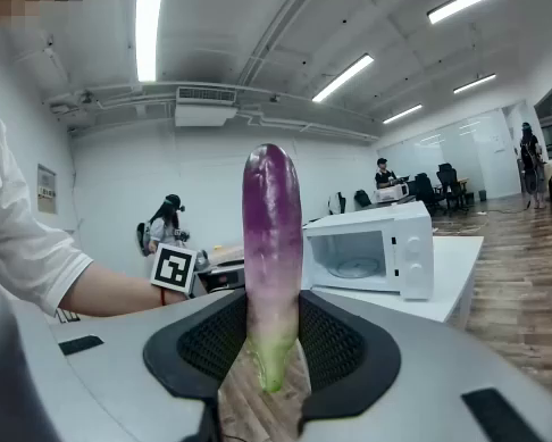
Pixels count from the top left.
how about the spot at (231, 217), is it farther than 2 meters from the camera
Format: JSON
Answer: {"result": true}
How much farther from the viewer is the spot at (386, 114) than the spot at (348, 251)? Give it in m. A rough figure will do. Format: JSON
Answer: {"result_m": 4.0}
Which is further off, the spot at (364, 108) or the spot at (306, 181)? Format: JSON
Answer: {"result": "spot at (364, 108)"}
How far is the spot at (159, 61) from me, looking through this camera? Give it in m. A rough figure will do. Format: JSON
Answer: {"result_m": 1.4}
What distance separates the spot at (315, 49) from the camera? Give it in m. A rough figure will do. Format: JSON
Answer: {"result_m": 2.1}
